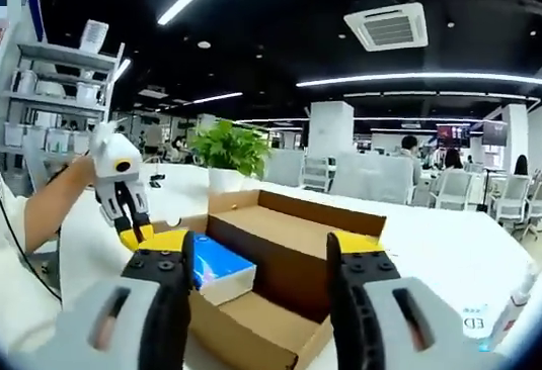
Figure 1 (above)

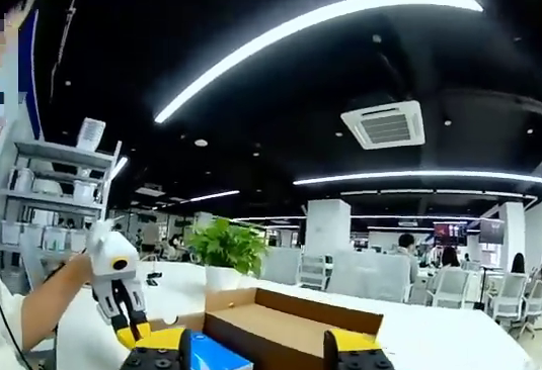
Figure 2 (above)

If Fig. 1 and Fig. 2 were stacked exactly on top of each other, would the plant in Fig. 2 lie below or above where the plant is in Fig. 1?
Below.
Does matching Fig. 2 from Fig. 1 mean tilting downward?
No.
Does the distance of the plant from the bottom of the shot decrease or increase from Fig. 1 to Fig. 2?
Decrease.
